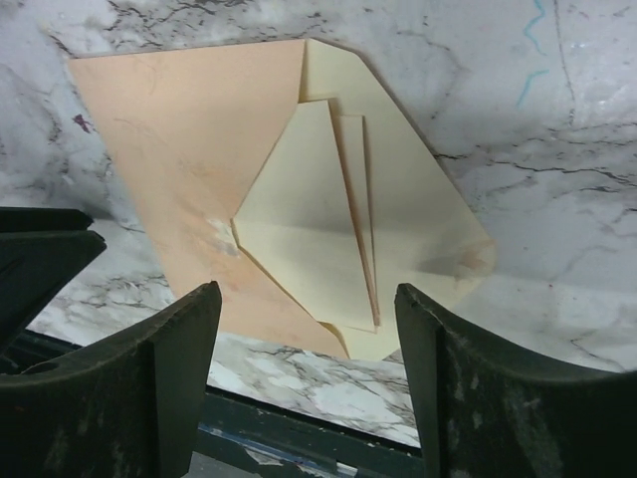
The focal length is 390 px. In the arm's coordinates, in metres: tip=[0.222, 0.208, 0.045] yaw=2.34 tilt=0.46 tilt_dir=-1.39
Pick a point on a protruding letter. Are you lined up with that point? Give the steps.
Protruding letter: at (299, 234)
Where the gripper would land: (335, 248)
Error right in the image ≈ -0.017 m
Error up in the image ≈ 0.004 m
Image right, in the arm's axes = (cos(yaw), sin(yaw)) = (cos(2.34), sin(2.34)) = (-0.696, 0.718)
Image up, in the arm's axes = (-sin(yaw), cos(yaw)) = (-0.718, -0.696)
Move = error right × image right + error up × image up = -0.017 × (-0.696, 0.718) + 0.004 × (-0.718, -0.696) = (0.009, -0.015) m
Goal = tip + move = (0.222, 0.208) + (0.009, -0.015) = (0.231, 0.193) m
Length of the move = √(0.009² + (-0.015)²) = 0.017 m
Lined up (within 0.02 m)? 0.017 < 0.02, so yes
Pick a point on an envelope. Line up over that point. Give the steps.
Envelope: at (189, 149)
Where the gripper would land: (335, 248)
Error right in the image ≈ -0.066 m
Error up in the image ≈ 0.038 m
Image right, in the arm's axes = (cos(yaw), sin(yaw)) = (cos(2.34), sin(2.34)) = (-0.696, 0.718)
Image up, in the arm's axes = (-sin(yaw), cos(yaw)) = (-0.718, -0.696)
Move = error right × image right + error up × image up = -0.066 × (-0.696, 0.718) + 0.038 × (-0.718, -0.696) = (0.019, -0.074) m
Goal = tip + move = (0.222, 0.208) + (0.019, -0.074) = (0.241, 0.134) m
Length of the move = √(0.019² + (-0.074)²) = 0.076 m
Lined up before moving (within 0.02 m)? 0.076 ≥ 0.02, so no
